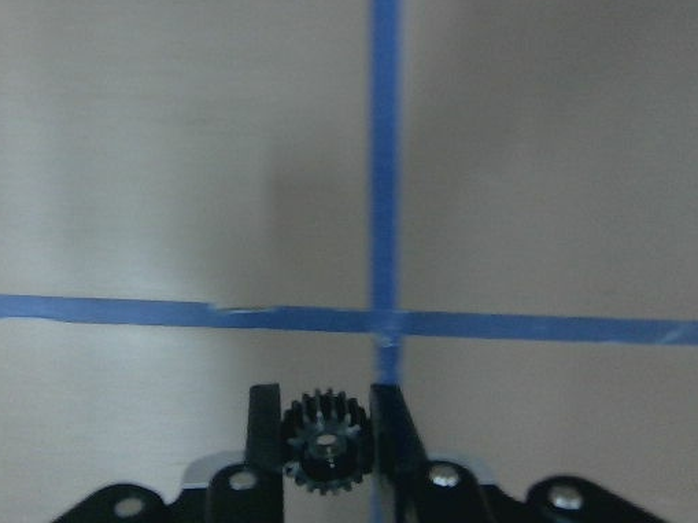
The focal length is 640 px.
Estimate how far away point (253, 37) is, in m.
0.210
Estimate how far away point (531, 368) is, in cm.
23.7
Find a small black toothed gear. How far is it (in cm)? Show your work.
Location: (324, 427)
Endpoints: (323, 395), (330, 491)
Size in pixels = √((330 - 323)² + (491 - 395)²) = 96 px
Physical size ≈ 2.0 cm
Distance from the camera = focal length · physical size / size in pixels = 640 · 2.0 / 96 = 13.3 cm
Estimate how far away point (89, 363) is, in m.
0.242
